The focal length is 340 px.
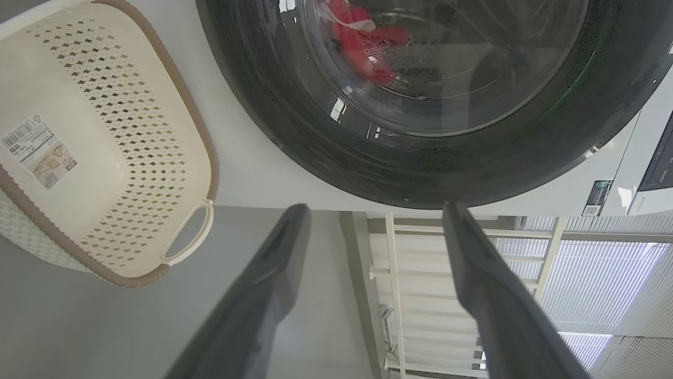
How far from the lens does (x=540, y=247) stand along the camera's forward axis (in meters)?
1.576

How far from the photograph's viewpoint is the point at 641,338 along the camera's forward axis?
1.884 metres

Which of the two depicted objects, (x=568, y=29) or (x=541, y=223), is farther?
(x=541, y=223)

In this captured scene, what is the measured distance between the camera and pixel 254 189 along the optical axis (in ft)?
1.923

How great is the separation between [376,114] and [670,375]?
3082 millimetres

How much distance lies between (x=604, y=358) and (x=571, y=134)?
263.0cm

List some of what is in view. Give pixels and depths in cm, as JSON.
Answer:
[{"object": "door", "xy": [263, 87], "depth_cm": 41.3}]

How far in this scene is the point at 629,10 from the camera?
0.273 m

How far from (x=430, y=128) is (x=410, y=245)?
1475 mm

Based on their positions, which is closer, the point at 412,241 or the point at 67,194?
the point at 67,194

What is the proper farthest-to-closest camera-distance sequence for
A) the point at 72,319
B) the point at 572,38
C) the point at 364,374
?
the point at 364,374, the point at 72,319, the point at 572,38

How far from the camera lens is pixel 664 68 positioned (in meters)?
0.284

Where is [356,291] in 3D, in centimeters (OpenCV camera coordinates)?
(11.9, 57.7, 192.7)

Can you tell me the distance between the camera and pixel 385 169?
0.447 m

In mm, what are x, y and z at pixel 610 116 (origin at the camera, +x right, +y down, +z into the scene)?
(292, -78, 324)

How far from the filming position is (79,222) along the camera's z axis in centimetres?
49.2

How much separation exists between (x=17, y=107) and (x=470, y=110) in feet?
1.787

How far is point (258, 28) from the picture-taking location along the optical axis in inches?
15.06
